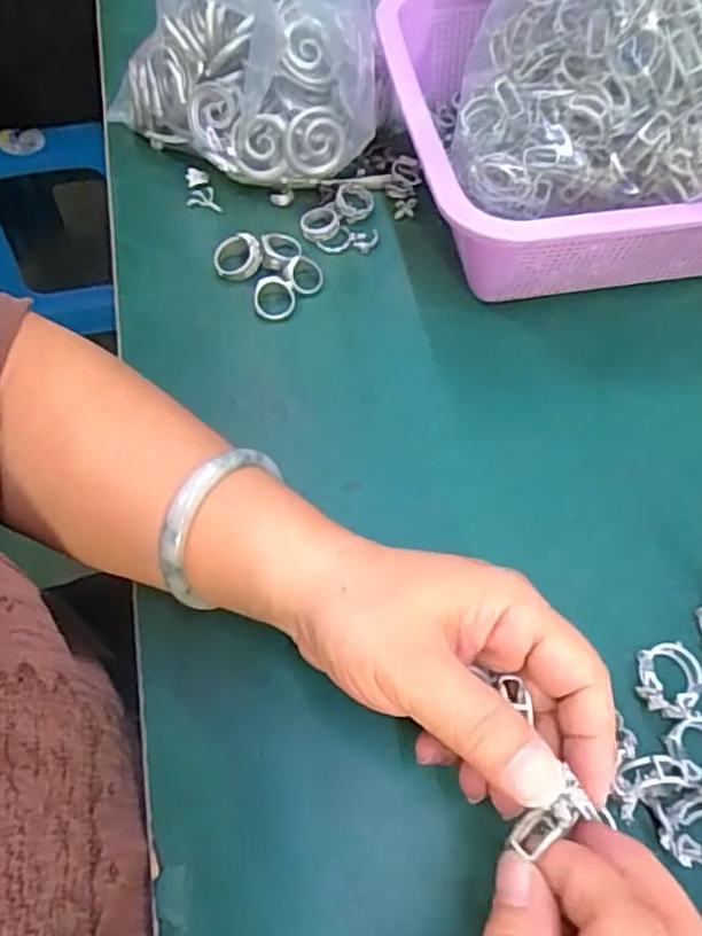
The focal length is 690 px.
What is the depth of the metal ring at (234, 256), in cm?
40.8
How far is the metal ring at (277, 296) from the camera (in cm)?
40.0
